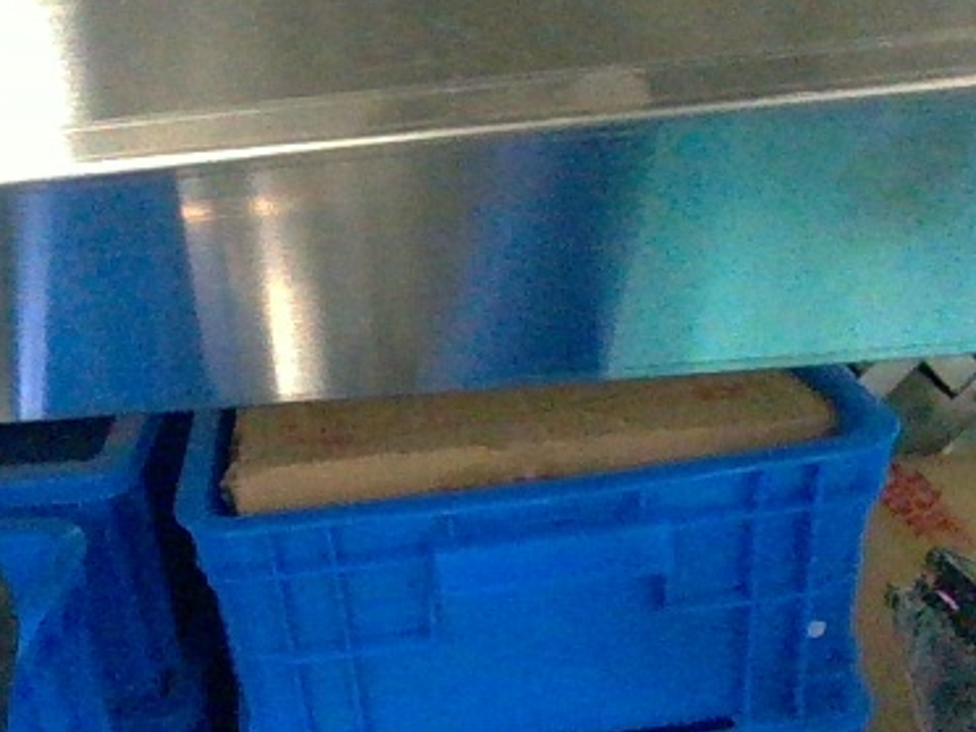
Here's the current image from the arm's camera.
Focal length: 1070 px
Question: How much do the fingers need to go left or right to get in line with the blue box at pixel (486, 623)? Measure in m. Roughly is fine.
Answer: 0.05 to the right

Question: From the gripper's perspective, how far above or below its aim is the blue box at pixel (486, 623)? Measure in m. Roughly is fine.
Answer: 0.27 down

